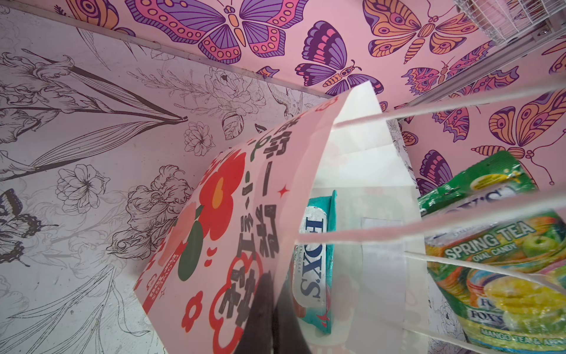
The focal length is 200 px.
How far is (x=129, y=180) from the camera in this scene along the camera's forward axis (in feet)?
0.991

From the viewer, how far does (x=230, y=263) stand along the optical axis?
0.116 meters

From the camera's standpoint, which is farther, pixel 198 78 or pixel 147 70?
pixel 198 78

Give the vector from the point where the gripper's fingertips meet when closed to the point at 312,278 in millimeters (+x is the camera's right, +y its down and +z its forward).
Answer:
(43, 53, 114)

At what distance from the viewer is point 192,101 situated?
1.277 feet

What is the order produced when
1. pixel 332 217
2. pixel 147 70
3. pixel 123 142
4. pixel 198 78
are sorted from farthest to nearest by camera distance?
pixel 198 78 > pixel 147 70 > pixel 123 142 > pixel 332 217

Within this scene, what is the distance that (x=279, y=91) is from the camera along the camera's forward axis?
514 millimetres

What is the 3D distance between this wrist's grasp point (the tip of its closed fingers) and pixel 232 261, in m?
0.032

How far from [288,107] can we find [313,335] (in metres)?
0.441

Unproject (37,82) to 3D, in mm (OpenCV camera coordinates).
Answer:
(-335, -121, 283)

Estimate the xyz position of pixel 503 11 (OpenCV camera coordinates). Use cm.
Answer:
(28.5, -18.5, 24.4)

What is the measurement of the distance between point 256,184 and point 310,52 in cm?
47.3

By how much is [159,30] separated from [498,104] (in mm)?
918

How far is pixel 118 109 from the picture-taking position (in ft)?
1.062

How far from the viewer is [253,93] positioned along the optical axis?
1.544 feet

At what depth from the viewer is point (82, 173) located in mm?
278

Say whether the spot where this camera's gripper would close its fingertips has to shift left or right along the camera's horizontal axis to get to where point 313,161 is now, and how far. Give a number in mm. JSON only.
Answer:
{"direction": "right", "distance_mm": 22}

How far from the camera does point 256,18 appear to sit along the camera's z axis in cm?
39.4

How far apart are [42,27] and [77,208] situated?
0.274 m

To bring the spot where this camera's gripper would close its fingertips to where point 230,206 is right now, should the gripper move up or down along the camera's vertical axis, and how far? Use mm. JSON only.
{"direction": "up", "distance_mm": 28}

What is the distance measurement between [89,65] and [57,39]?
5.4 cm

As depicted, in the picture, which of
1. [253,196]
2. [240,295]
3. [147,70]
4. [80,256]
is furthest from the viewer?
[147,70]

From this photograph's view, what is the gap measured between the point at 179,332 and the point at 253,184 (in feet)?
0.314

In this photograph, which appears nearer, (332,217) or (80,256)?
(332,217)

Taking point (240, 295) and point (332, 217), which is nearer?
point (240, 295)

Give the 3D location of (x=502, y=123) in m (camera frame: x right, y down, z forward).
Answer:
(0.676, -0.135, 0.582)

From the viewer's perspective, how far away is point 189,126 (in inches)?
14.63
